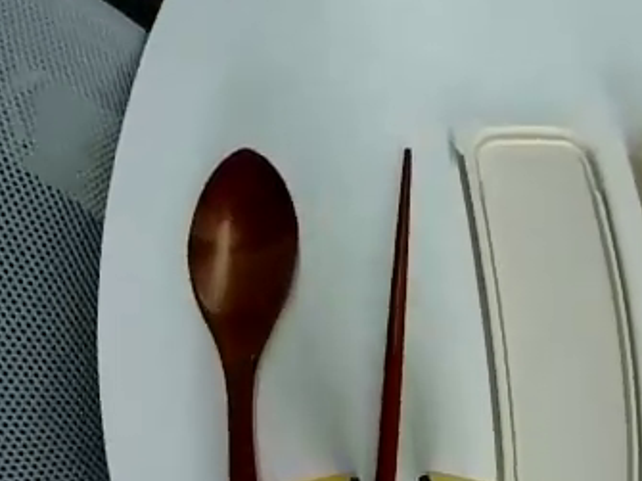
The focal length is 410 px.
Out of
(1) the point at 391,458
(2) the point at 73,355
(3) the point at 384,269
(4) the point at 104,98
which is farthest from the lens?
(4) the point at 104,98

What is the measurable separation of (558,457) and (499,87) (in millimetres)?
148

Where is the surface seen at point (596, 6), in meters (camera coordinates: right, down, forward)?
(0.152, -0.147, 0.169)

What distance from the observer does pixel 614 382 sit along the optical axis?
107mm

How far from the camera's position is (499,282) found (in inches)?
4.98

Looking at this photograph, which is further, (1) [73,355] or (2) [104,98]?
(2) [104,98]

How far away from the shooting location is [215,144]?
0.165m

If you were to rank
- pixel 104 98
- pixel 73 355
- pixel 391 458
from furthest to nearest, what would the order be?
pixel 104 98
pixel 73 355
pixel 391 458

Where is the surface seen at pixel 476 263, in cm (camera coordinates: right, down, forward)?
(5.2, 0.7, 13.1)

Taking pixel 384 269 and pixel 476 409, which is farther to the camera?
pixel 384 269

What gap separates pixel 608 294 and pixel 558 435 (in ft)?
0.179

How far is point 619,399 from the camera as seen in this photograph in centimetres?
10.5

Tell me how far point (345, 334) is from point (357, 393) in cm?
2.0

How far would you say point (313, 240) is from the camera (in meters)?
0.143

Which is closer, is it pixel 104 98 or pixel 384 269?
pixel 384 269

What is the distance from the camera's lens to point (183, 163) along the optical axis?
165mm

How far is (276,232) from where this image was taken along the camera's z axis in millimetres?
133

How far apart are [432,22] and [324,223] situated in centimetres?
11.7

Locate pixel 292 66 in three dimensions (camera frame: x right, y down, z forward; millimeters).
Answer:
(-15, -80, 173)

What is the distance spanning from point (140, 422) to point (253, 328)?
0.201 feet

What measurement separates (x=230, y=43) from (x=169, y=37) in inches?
1.77

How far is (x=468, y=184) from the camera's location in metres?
0.140

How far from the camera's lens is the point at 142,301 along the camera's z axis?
0.147m
